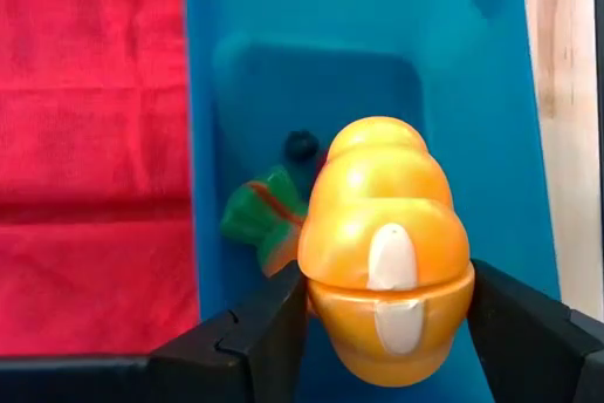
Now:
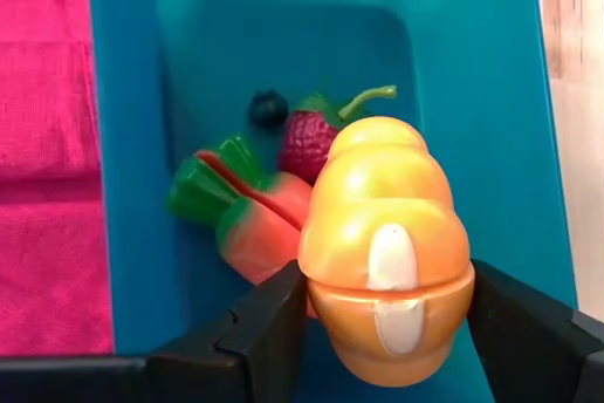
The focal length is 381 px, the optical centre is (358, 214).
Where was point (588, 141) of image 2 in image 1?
[578, 174]
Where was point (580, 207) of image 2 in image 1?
[571, 234]
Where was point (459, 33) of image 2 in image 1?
[465, 84]
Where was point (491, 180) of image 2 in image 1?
[491, 211]
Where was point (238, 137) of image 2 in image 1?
[281, 170]
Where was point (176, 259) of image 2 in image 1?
[221, 273]
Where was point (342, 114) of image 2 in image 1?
hidden
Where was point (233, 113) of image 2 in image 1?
[271, 148]
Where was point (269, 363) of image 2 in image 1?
on the gripper
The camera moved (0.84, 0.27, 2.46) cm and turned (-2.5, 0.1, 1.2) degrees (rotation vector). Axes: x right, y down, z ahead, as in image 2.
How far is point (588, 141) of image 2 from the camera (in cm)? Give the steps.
Match in image 1: (578, 174)
Lens distortion: small
With the camera's turn undone = (578, 174) rotated by (2.5, -0.1, -1.2) degrees = (577, 153)
Parallax in y = 153 - 141 = 12 px
Pixels from centre = 153 - 214 = -61 px
Depth = (focal length * move down - pixels from centre * move ahead) / parallax = (381 * 0.27 - (-61) * 2.46) / 12 = (102.87 - (-150.06)) / 12 = 252.93 / 12 = 21.1 cm
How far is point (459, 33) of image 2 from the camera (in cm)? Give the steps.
Match in image 1: (465, 84)
Lens distortion: small
With the camera's turn undone = (465, 84) rotated by (2.5, -0.1, -1.2) degrees = (463, 63)
Parallax in y = 63 - 33 = 30 px
Pixels from centre = 63 - 214 = -151 px
Depth = (focal length * move down - pixels from centre * move ahead) / parallax = (381 * 0.27 - (-151) * 2.46) / 30 = (102.87 - (-371.46)) / 30 = 474.33 / 30 = 15.8 cm
